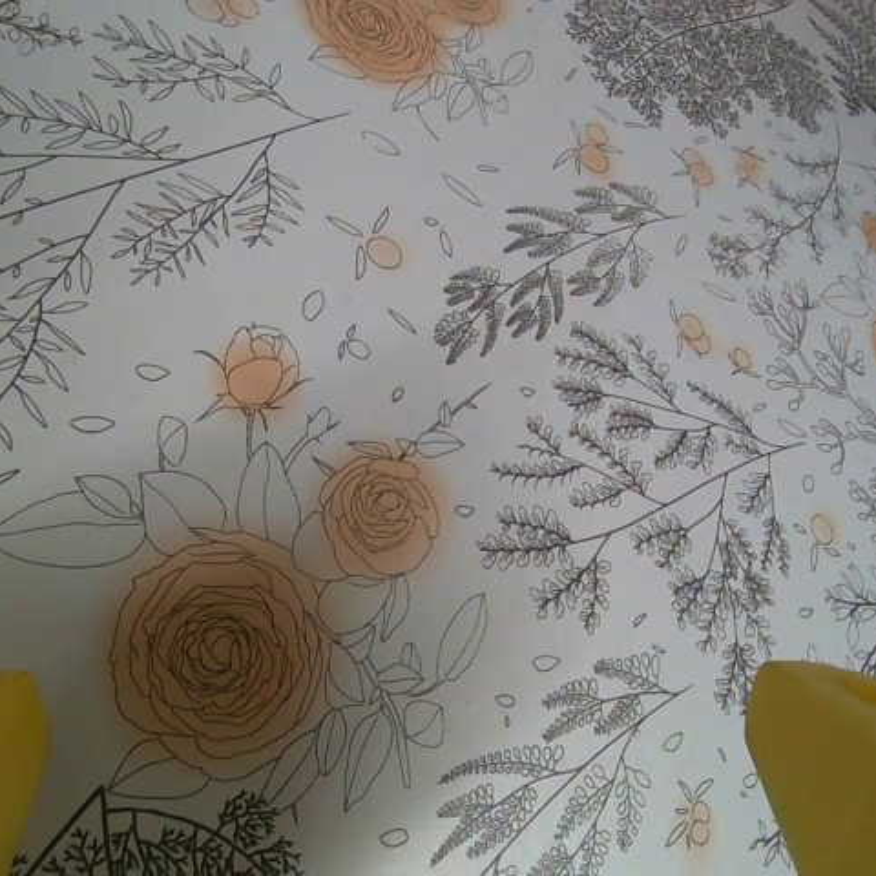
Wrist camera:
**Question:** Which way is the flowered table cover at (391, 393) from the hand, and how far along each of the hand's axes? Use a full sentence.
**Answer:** The gripper-frame move from the fingertips to the flowered table cover is 0.0 centimetres to the left, 1.1 centimetres up and 7.9 centimetres forward.

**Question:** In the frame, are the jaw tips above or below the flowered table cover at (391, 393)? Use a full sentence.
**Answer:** In the frame, the jaw tips are below the flowered table cover at (391, 393).

